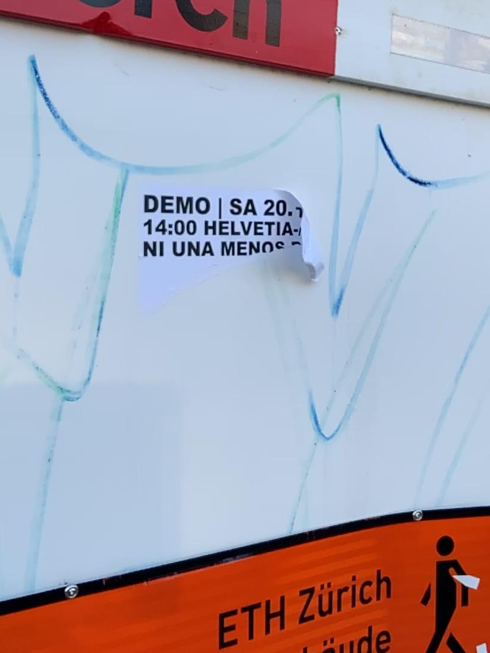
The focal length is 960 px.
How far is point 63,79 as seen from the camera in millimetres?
999

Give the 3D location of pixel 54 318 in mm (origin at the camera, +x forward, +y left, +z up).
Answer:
(1020, 197, 9)

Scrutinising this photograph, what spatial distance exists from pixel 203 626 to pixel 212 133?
0.56m

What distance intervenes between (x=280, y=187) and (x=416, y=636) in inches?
24.8

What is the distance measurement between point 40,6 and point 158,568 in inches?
24.2

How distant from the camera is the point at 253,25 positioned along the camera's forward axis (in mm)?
1100

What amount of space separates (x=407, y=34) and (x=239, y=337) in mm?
461

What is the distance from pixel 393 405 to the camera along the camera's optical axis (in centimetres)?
130

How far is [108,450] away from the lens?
3.50 ft

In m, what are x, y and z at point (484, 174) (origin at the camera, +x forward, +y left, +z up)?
(1.36, -0.35, 0.22)

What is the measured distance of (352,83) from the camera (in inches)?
47.6

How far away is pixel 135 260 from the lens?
1067mm

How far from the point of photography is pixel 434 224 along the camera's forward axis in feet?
4.29

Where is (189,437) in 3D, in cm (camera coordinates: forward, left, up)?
(112, 6, -12)

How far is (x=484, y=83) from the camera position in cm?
131

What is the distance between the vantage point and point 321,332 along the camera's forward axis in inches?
48.0
